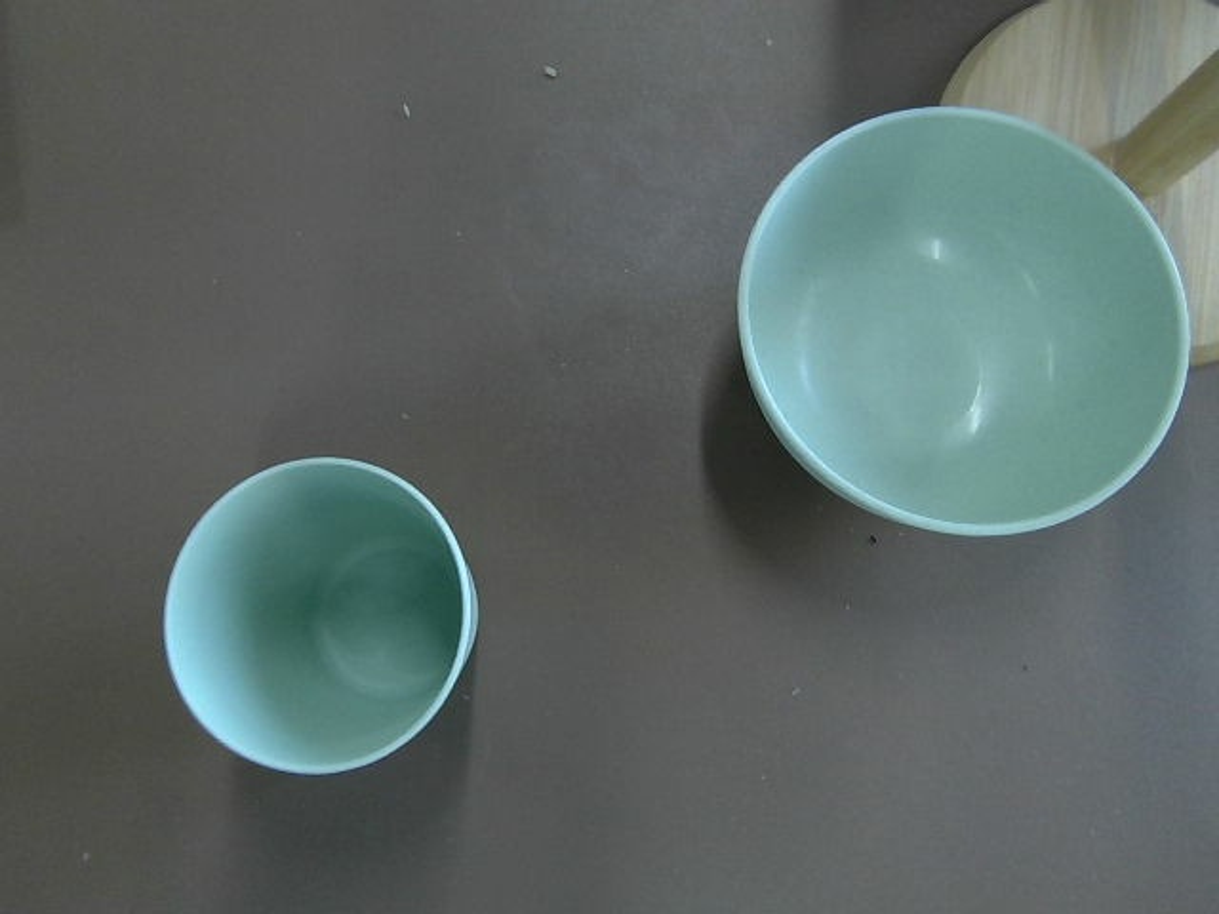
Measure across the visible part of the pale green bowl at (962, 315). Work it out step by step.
Real size ≈ 13.4 cm
Edges: (963, 109), (963, 534)
Apparent size = 534 - 109 = 425 px
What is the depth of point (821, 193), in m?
0.28
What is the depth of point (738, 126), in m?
0.34
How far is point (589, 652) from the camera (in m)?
0.30
